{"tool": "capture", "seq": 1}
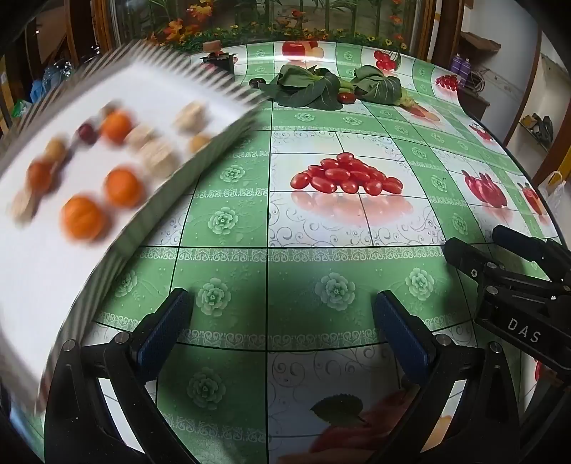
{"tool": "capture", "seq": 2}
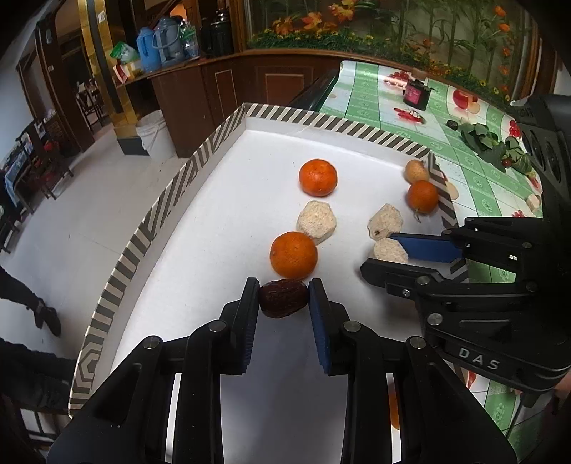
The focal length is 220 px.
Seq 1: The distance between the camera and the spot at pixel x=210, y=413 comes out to 75 mm.
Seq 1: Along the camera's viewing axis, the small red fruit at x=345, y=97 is 260 mm out.
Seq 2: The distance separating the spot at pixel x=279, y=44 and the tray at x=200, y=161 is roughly 1218 mm.
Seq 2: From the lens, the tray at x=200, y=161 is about 172 mm away.
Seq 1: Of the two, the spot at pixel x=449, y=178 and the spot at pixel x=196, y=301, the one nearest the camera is the spot at pixel x=196, y=301.
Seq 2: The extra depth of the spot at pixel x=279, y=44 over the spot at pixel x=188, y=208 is 712 mm.
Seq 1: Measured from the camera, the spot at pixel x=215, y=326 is 104 mm away.
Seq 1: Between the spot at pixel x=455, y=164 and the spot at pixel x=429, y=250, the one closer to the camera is the spot at pixel x=429, y=250.
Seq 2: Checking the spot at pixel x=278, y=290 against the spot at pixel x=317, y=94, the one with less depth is the spot at pixel x=278, y=290.
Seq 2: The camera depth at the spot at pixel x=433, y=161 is 188 mm.
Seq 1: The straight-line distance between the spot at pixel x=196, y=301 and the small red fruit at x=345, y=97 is 306 mm.
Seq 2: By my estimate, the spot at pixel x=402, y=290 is 106 mm from the camera.
